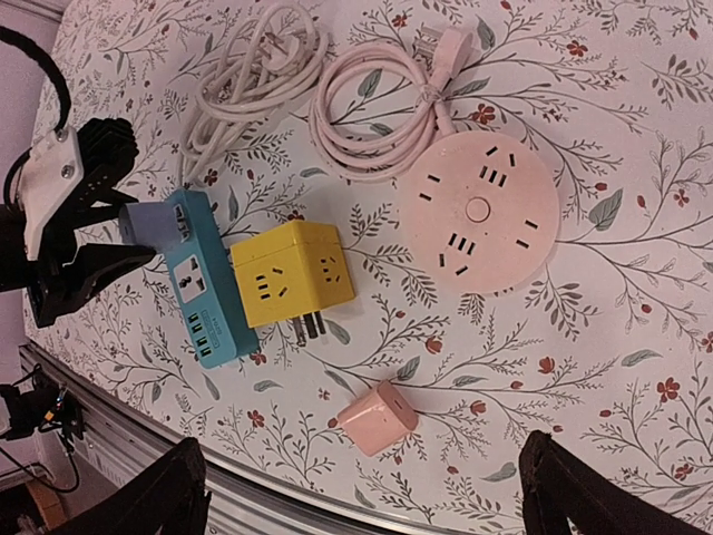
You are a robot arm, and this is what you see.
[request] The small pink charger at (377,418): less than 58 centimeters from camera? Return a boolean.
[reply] True
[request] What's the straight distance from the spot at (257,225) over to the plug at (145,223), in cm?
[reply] Looks like 9.5 centimeters.
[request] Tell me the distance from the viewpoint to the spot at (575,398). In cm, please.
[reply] The depth is 22.3 centimeters.
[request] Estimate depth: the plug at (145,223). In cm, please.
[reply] The depth is 26.4 centimeters.
